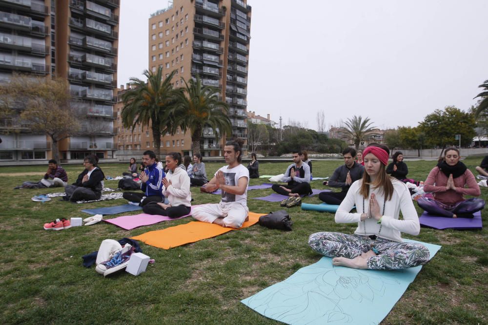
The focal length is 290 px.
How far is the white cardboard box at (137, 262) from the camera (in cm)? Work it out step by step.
Opposite edges: (142, 253), (132, 275)
Actual size parallel to the image plane ≈ 29.6 cm
Size in the image = √((142 - 132)² + (275 - 253)²) = 24 px
Depth = focal length · actual size / size in the image = 290 · 29.6 / 24 = 357.7 cm
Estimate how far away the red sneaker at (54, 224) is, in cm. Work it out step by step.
Opposite edges: (43, 227), (62, 223)
Actual size parallel to the image plane ≈ 39.6 cm
Size in the image = √((62 - 43)² + (227 - 223)²) = 19 px
Depth = focal length · actual size / size in the image = 290 · 39.6 / 19 = 604.4 cm
